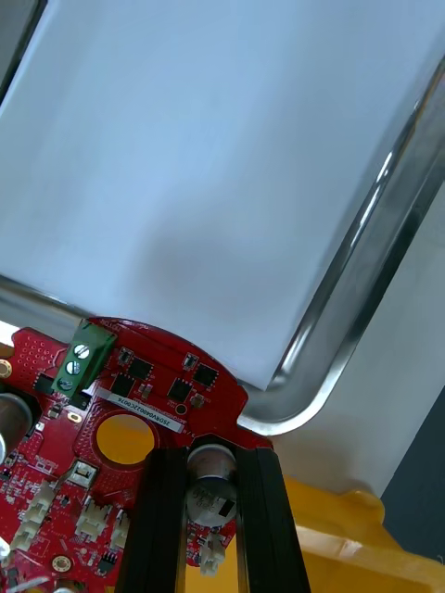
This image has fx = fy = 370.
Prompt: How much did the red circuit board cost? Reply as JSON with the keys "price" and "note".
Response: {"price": null, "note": "The photo doesn't show what the circuit board cost, so I can't tell."}

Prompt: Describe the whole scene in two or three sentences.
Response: A shiny metal tray with a pale, flat lining fills much of the view. In front of it, at the lower left, is a red circuit board with a green terminal block, chips and connectors, along with dark gripper fingers. Something yellow shows at the bottom, beside a pale surface.

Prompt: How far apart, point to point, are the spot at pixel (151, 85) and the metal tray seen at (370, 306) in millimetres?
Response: 179

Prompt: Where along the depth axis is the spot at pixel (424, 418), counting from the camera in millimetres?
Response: 278

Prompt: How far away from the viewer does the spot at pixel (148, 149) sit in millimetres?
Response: 209

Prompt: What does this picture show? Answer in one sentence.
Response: It shows a close view past a red circuit board and dark gripper fingers to a metal tray with a pale lining, with a yellow object at the bottom.

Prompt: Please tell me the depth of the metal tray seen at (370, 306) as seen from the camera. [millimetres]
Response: 216

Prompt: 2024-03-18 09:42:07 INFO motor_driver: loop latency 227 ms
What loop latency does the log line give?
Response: 227 ms

